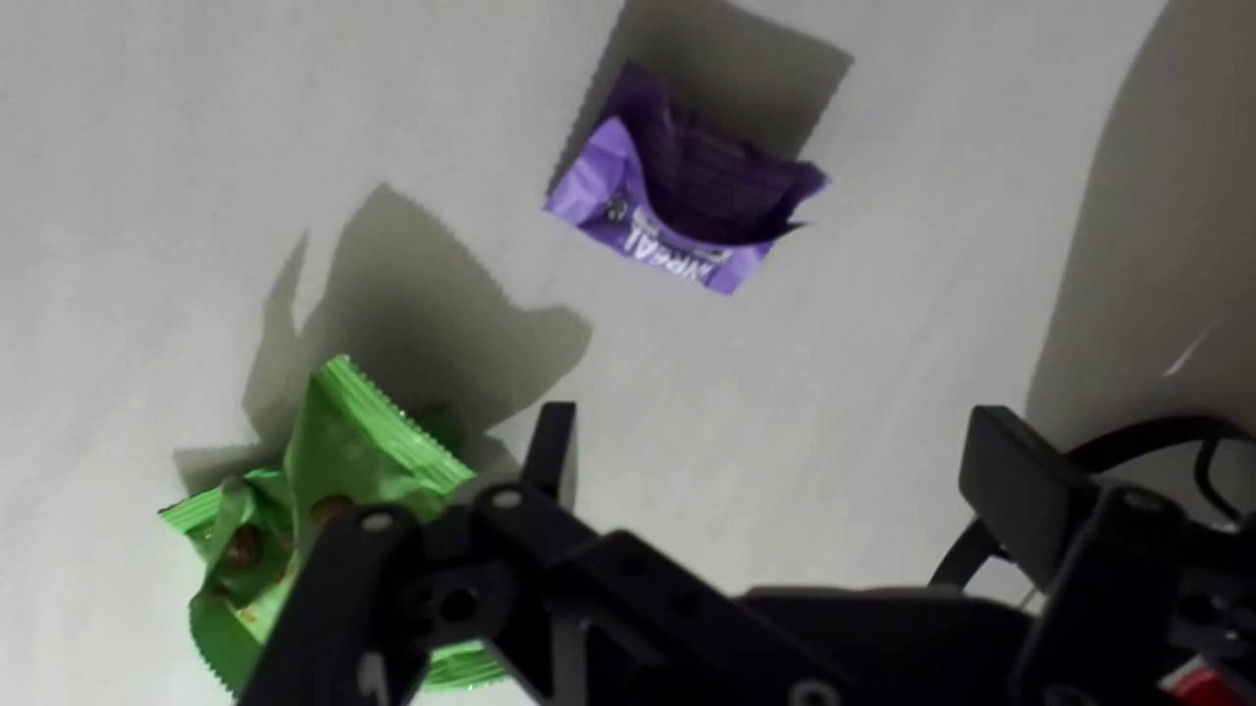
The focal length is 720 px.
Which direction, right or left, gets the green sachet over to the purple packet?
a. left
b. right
b. right

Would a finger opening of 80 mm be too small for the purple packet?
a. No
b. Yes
a. No

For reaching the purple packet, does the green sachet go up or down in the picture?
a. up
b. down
a. up

